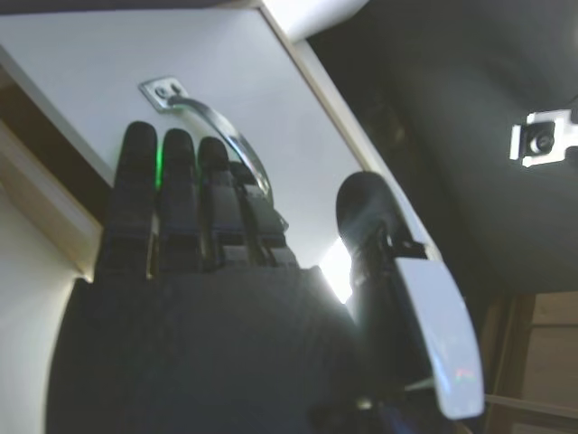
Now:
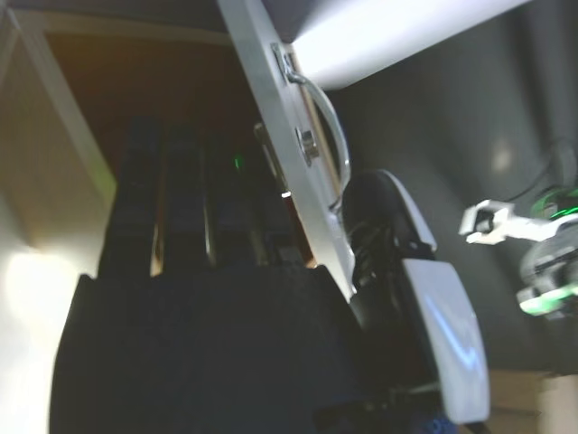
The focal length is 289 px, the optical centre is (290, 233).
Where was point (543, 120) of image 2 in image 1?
out of view
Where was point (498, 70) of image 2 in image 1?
out of view
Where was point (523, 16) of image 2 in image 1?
out of view
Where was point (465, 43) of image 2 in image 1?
out of view
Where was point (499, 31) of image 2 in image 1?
out of view
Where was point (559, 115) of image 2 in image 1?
out of view
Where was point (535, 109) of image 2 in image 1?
out of view
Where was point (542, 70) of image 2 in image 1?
out of view
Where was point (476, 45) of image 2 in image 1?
out of view
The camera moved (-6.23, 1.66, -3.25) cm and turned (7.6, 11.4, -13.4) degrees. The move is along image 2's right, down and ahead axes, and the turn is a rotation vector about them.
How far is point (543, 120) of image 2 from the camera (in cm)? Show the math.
In image 1: out of view, so can't triangulate
Estimated depth ≈ 68.7 cm
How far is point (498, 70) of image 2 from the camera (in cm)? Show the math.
In image 1: out of view, so can't triangulate
Estimated depth ≈ 67.4 cm
